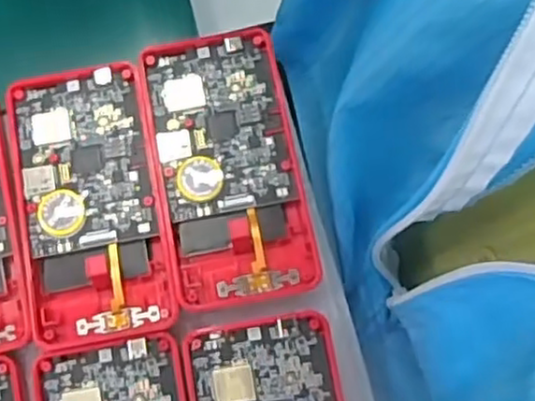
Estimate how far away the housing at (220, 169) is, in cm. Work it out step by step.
Edges: (207, 35), (256, 301)
Real size: about 11.9 cm
Apparent size = sqrt((256 - 207)^2 + (301 - 35)^2) = 270 px
Focal length: about 700 px
Distance from the camera = focal length * real size / apparent size = 700 * 11.9 / 270 = 30.9 cm
